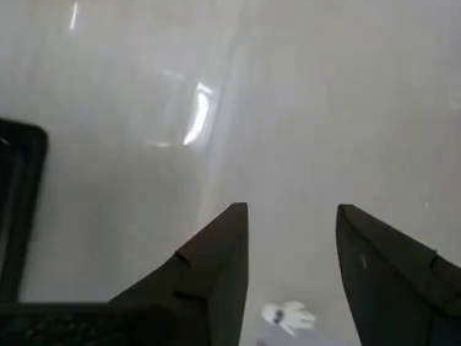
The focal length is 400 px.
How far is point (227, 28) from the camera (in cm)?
23.7
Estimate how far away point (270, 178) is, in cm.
25.1
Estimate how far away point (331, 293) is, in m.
0.272
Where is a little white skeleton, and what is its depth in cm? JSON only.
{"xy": [288, 314], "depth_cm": 25.3}
